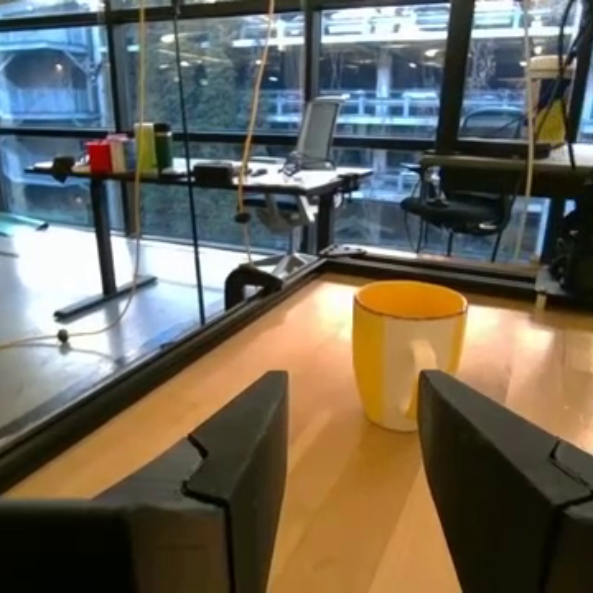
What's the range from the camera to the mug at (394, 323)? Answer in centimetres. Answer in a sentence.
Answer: In this image, the depth of the mug at (394, 323) is roughly 37.8 centimetres.
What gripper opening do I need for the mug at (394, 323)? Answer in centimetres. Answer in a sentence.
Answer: To grasp the mug at (394, 323), the gripper must open about 8.0 centimetres.
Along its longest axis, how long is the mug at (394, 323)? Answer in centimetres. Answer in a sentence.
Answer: The longest visible dimension of the mug at (394, 323) is 12.2 centimetres.
